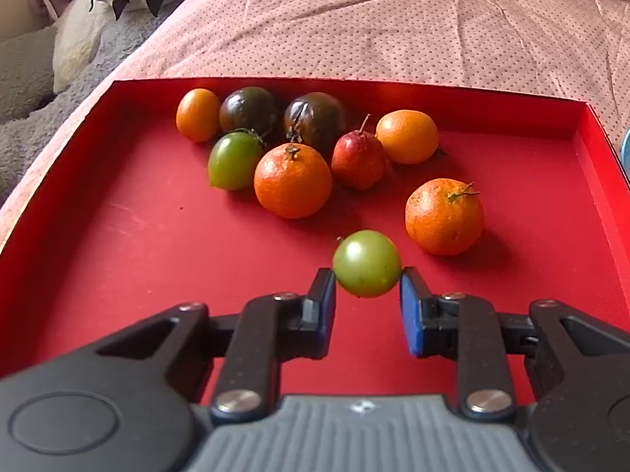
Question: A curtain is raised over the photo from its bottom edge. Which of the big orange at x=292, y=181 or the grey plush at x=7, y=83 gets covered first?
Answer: the big orange

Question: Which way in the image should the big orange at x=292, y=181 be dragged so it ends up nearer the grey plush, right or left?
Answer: left

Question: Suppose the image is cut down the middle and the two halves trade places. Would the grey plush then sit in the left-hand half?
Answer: no

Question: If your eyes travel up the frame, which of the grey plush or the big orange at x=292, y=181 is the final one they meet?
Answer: the grey plush

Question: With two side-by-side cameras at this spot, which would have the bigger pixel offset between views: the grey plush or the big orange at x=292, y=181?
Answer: the big orange

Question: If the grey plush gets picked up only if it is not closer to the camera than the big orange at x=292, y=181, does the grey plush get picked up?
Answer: yes

